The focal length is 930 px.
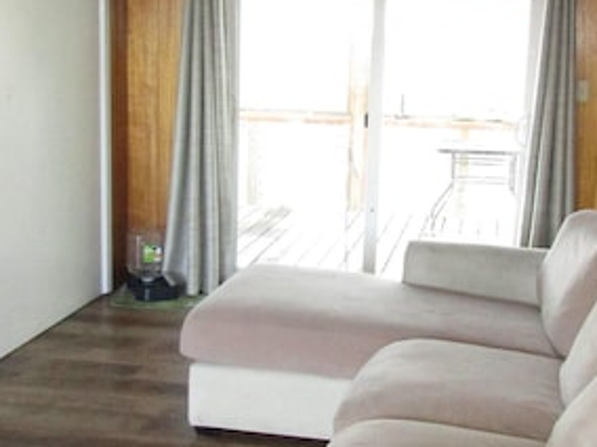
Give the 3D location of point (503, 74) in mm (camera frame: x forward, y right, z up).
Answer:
(5224, 1174, 853)

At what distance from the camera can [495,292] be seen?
12.1ft

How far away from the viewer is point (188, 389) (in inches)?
147

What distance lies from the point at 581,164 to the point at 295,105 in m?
1.88

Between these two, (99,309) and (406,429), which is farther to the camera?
(99,309)

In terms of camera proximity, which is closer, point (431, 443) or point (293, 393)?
point (431, 443)

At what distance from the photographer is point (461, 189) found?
5.83 meters

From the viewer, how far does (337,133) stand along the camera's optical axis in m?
6.09

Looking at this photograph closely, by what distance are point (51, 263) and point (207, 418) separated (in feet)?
5.37

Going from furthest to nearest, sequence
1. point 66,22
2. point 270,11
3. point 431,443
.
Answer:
point 270,11 → point 66,22 → point 431,443

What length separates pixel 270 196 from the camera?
21.6 ft

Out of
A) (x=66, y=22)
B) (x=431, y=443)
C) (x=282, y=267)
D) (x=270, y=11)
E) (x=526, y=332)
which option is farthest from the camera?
(x=270, y=11)

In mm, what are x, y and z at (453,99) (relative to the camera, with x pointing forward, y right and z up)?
(5442, 920, 735)

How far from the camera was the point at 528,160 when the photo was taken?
16.0 ft

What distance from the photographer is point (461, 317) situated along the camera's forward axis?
132 inches

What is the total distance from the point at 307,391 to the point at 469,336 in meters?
0.61

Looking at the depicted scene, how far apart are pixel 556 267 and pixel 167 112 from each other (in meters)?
2.79

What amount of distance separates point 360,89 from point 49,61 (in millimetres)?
1895

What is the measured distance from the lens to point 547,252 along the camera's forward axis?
3.65 metres

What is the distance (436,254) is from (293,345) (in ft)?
2.71

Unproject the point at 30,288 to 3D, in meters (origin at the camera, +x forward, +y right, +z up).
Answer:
(4.48, -1.26, -0.31)

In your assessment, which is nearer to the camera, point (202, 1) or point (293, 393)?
point (293, 393)

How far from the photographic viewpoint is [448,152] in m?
5.64
